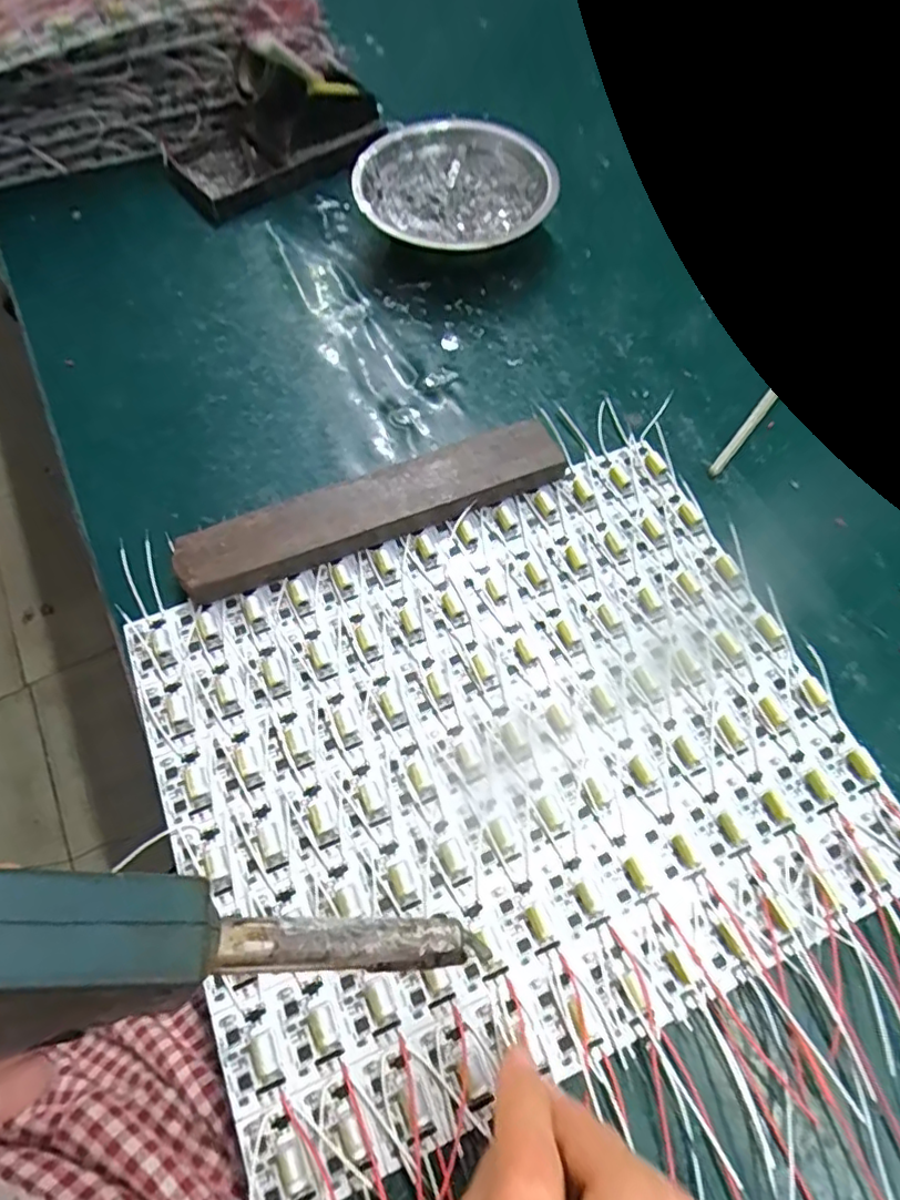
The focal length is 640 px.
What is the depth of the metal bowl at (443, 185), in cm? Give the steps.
Endpoints: (351, 185), (560, 185)
Real size ≈ 13.4 cm
Apparent size = 560 - 351 = 209 px
Distance = focal length × real size / apparent size = 640 × 13.4 / 209 = 41.0 cm
